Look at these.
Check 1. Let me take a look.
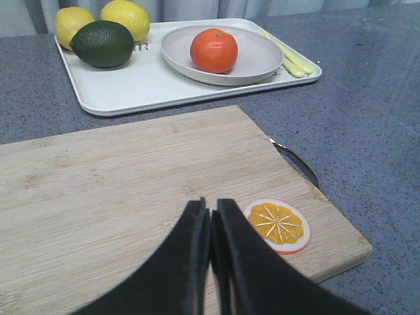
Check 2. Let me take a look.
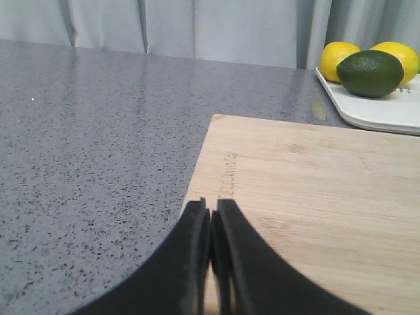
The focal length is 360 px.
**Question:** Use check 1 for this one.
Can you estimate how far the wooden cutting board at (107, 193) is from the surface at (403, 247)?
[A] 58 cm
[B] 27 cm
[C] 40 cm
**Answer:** B

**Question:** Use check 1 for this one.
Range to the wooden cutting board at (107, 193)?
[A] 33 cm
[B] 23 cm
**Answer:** A

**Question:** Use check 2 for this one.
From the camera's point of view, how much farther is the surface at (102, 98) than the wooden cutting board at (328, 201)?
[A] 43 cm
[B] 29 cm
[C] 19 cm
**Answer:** C

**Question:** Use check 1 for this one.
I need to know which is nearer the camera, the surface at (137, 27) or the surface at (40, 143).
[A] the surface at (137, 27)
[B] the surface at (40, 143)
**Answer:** B

